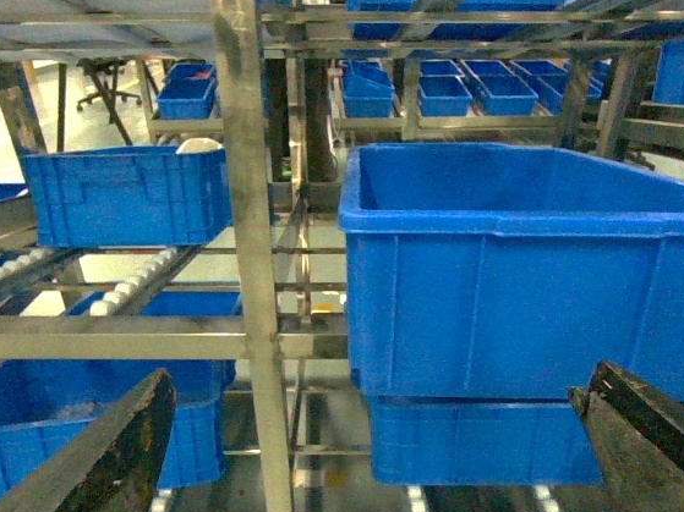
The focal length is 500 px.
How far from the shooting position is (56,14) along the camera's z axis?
25.18 inches

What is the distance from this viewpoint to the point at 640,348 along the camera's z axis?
16.17 inches

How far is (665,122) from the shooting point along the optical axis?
1002mm

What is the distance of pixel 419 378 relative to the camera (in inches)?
16.83

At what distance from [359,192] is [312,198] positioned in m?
0.817

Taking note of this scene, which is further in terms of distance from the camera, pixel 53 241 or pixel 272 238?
pixel 53 241

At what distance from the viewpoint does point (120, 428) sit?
0.078 m

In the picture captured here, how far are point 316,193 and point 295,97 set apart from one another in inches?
9.28

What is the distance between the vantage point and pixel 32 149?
3.776 ft

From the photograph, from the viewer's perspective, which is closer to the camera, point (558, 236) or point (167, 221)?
point (558, 236)

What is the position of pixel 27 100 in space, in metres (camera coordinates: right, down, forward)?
(-0.698, -0.346, 1.107)

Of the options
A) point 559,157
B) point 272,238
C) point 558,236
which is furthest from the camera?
point 559,157

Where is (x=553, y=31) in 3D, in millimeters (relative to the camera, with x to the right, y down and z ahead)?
(340, -362, 808)

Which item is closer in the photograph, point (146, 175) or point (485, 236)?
point (485, 236)

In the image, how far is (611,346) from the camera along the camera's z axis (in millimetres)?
411

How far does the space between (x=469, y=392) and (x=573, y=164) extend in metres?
0.480

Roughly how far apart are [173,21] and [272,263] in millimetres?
405

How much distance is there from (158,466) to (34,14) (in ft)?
2.430

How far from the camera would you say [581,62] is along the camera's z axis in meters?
1.134

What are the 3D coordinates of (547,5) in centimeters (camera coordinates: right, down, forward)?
(32.5, -39.8, 79.9)

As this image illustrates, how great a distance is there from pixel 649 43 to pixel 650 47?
9.0 cm

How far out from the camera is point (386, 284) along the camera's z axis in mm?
394

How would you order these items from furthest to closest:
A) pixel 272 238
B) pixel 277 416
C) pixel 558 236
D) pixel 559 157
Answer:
pixel 559 157
pixel 277 416
pixel 272 238
pixel 558 236
